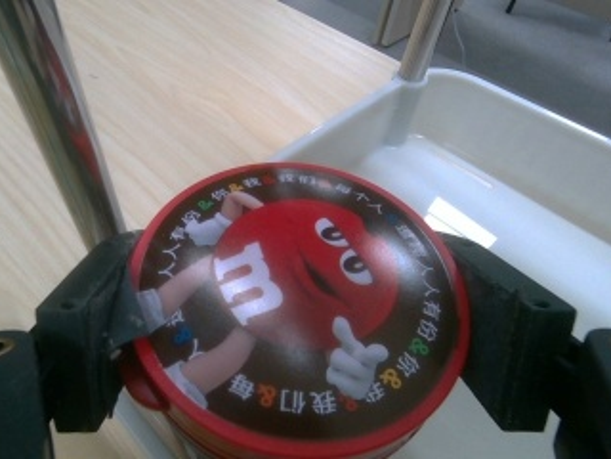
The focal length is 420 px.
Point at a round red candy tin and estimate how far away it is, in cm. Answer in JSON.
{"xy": [298, 364], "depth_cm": 6.8}
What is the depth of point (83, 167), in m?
0.089
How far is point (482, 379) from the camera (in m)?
0.076
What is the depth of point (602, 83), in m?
1.468
